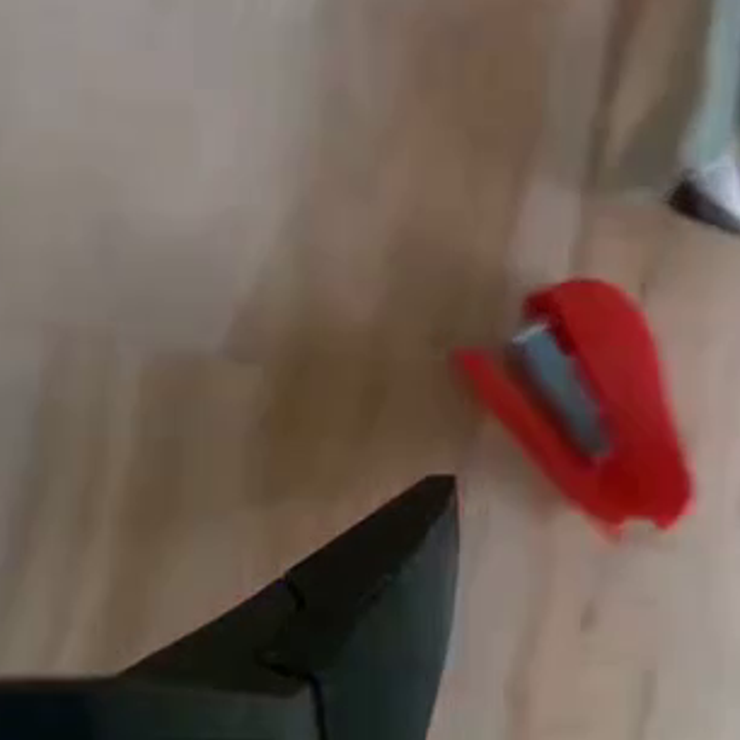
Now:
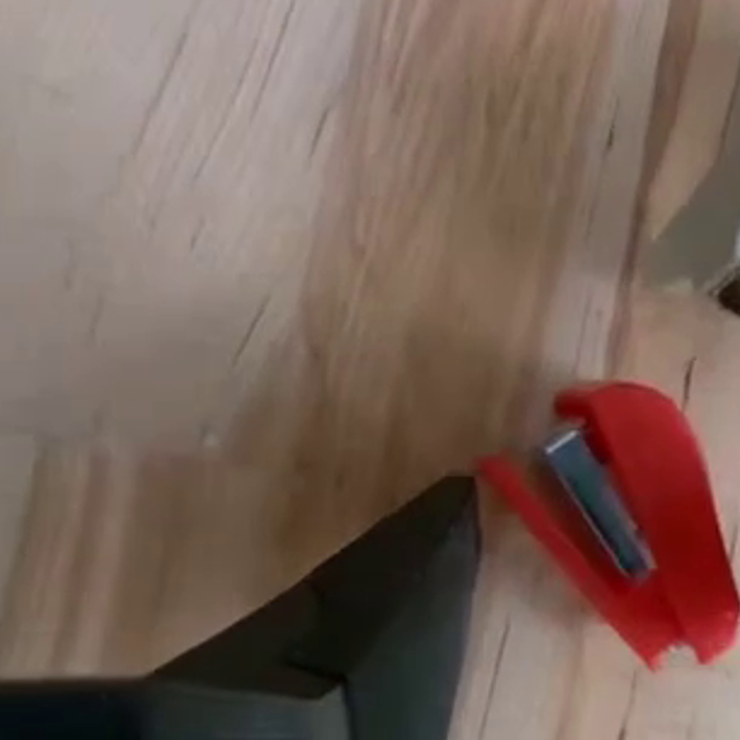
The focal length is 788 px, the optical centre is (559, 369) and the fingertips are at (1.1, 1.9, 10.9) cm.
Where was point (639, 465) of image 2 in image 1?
[601, 356]
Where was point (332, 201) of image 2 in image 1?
[316, 121]
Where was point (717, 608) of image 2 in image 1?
[672, 482]
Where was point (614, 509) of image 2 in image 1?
[578, 397]
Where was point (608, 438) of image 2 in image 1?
[573, 332]
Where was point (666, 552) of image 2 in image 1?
[624, 434]
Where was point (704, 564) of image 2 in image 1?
[660, 444]
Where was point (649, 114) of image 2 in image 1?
[607, 39]
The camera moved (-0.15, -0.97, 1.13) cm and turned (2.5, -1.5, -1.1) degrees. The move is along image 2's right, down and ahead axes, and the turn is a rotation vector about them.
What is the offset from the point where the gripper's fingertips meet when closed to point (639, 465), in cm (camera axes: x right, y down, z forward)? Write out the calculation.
In image 1: (601, 356)
Lens distortion: small
Without the rotation = (601, 356) rotated by (-2.5, 1.5, 1.1) degrees = (622, 391)
Disparity in y = 391 - 465 = -74 px
Pixels from centre = 391 - 369 = 22 px
Depth = (focal length * move down - pixels from centre * move ahead) / disparity = (788 * (-0.97) - 22 * 1.13) / (-74) = (-764.36 - 24.86) / (-74) = -789.22 / (-74) = 10.7 cm
Right of the camera = (x - centre x) * depth / focal length = (639 - 559) * 10.7 / 788 = 1.1 cm
Down from the camera = (y - centre y) * depth / focal length = (465 - 369) * 10.7 / 788 = 1.3 cm
Offset = (right, down, depth) - fingertips = (1.1, 1.3, 10.7) - (1.1, 1.9, 10.9) = (0.0, -0.6, -0.2) cm
If I closed now, would that point be between the fingertips? yes
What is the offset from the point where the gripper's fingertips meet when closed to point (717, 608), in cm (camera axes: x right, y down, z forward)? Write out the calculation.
In image 1: (672, 482)
Lens distortion: small
Without the rotation = (672, 482) rotated by (-2.5, 1.5, 1.1) degrees = (691, 520)
Disparity in y = 520 - 608 = -88 px
Pixels from centre = 520 - 369 = 151 px
Depth = (focal length * move down - pixels from centre * move ahead) / disparity = (788 * (-0.97) - 151 * 1.13) / (-88) = (-764.36 - 170.63) / (-88) = -934.99 / (-88) = 10.6 cm
Right of the camera = (x - centre x) * depth / focal length = (717 - 559) * 10.6 / 788 = 2.1 cm
Down from the camera = (y - centre y) * depth / focal length = (608 - 369) * 10.6 / 788 = 3.2 cm
Offset = (right, down, depth) - fingertips = (2.1, 3.2, 10.6) - (1.1, 1.9, 10.9) = (1.0, 1.3, -0.3) cm
If I closed now, would that point be between the fingertips? maybe
